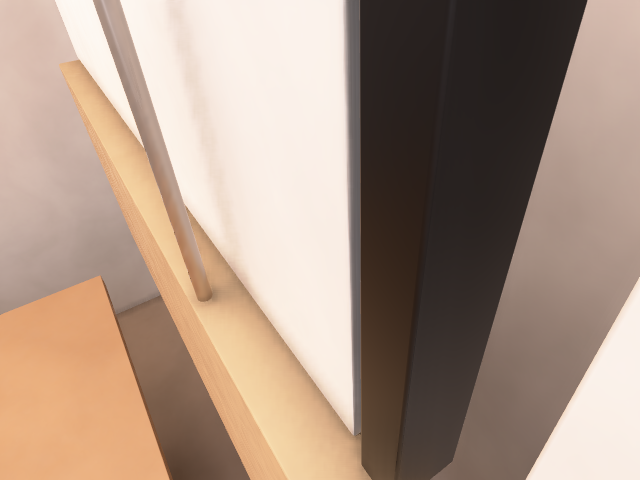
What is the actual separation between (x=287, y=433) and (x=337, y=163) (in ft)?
0.75

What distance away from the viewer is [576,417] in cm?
11.9

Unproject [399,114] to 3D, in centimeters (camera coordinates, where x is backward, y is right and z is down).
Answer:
(-12.2, 2.3, -3.6)

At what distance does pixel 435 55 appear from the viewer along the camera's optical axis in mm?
102

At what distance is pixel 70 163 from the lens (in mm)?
1894

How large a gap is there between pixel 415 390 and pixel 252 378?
199 mm

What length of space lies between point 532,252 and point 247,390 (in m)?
0.43

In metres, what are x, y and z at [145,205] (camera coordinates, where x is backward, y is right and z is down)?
(-0.579, -0.237, -0.047)

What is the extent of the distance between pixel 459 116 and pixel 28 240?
90.84 inches

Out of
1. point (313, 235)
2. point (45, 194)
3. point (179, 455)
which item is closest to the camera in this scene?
point (313, 235)

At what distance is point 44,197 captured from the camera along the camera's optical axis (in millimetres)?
1906

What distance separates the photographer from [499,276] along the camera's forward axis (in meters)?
0.18

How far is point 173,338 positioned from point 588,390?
2.36 meters

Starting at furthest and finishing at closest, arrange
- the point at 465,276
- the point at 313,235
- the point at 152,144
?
the point at 152,144 > the point at 313,235 > the point at 465,276

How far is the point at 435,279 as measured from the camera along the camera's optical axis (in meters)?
0.15

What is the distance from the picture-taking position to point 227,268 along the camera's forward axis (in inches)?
18.43

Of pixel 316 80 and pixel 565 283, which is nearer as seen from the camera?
pixel 316 80

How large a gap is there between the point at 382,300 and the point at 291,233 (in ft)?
0.33

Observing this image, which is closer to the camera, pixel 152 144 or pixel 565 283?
pixel 152 144

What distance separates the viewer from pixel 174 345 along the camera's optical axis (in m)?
2.22

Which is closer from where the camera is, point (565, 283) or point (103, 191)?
point (565, 283)

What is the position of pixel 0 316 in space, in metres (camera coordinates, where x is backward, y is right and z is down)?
(-1.282, -0.962, 0.230)

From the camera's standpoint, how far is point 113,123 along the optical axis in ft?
2.67
